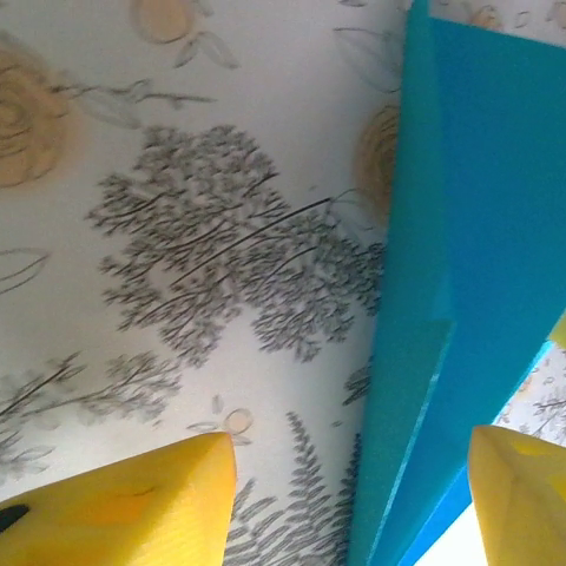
In the tool frame, the up-or-down offset from the tool line to the blue paper at [517, 185] is 4.8 cm up.
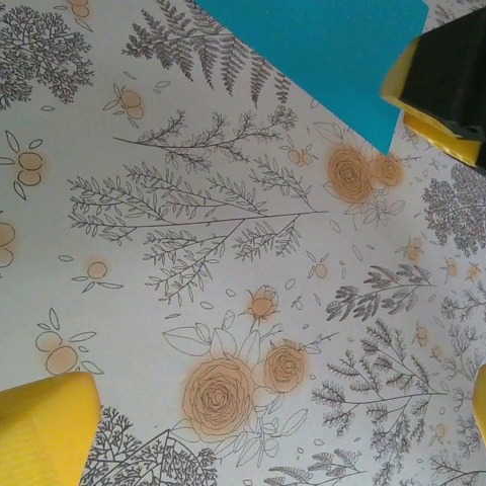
In the tool frame, the up-or-down offset from the tool line to the blue paper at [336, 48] is 7.6 cm up.
